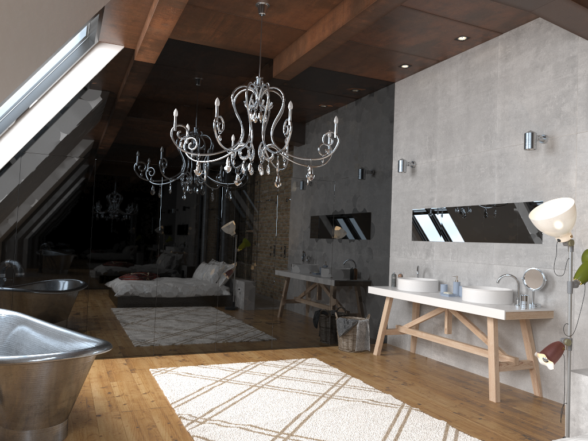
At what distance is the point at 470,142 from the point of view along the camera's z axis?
5.32 m

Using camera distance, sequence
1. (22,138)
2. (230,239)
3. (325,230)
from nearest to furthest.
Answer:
(22,138) < (230,239) < (325,230)

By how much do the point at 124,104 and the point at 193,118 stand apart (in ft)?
2.33

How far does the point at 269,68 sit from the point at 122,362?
3.57 m

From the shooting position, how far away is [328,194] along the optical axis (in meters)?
6.18

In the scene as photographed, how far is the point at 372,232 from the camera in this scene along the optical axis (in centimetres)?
643

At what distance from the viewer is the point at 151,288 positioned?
5307 mm

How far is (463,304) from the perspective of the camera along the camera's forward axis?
4.51 metres

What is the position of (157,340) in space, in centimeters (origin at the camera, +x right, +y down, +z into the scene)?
(-142, 125, 532)

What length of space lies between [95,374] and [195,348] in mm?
1173

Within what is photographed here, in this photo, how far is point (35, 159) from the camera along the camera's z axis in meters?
4.89

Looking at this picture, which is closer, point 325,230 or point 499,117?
point 499,117

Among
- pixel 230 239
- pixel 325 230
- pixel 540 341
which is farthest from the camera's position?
pixel 325 230

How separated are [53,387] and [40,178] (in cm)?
266

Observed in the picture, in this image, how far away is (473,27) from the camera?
4.87m

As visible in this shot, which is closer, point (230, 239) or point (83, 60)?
point (83, 60)

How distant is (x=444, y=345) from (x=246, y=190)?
2.76 metres

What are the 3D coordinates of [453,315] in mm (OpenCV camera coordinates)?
(1695, 1011, 5418)

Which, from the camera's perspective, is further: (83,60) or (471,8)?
(83,60)

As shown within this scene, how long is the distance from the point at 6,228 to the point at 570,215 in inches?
184

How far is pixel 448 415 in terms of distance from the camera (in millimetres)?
3799

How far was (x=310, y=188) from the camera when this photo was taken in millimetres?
6083

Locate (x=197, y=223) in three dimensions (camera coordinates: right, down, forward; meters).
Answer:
(-1.04, 0.03, 5.52)
